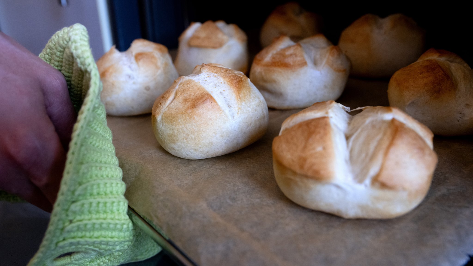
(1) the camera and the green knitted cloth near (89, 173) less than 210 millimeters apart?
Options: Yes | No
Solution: No
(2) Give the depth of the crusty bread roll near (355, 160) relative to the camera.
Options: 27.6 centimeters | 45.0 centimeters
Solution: 27.6 centimeters
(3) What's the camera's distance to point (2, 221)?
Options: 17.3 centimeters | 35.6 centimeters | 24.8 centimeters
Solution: 35.6 centimeters
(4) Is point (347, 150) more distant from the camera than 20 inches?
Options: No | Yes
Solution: No
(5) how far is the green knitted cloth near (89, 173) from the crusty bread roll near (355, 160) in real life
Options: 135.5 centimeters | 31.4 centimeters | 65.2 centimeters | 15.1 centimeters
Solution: 15.1 centimeters
